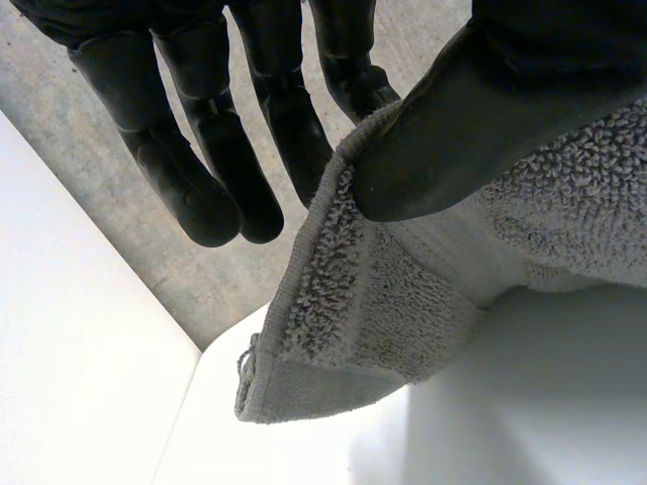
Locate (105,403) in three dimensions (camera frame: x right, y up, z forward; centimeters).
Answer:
(-24.0, -17.3, 43.1)

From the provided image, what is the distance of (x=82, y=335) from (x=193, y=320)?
0.778 feet

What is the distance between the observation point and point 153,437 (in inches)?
18.12

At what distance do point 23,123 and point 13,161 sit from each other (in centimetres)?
7.9

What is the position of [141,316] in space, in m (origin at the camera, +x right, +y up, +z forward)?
(-0.277, -0.107, 0.596)

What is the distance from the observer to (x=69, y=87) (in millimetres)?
590

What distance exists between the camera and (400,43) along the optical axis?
62.9 cm

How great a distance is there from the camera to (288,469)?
30.5 cm

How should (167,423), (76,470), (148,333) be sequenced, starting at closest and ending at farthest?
(76,470), (167,423), (148,333)

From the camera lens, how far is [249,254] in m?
0.680

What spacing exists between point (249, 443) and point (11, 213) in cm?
41.1

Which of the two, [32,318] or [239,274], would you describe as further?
[239,274]

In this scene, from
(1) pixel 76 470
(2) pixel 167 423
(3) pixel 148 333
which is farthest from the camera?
(3) pixel 148 333

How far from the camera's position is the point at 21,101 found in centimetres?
58.7

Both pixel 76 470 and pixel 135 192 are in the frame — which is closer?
pixel 76 470

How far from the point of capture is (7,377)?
35.6cm

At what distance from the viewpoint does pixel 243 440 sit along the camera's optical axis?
1.244 ft

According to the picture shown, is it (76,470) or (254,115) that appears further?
(254,115)

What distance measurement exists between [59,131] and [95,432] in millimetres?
453

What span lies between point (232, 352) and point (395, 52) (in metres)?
0.536

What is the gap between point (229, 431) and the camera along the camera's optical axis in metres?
0.406

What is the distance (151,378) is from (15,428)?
0.638 ft

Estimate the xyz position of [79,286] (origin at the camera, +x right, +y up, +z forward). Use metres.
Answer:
(-0.323, -0.054, 0.519)
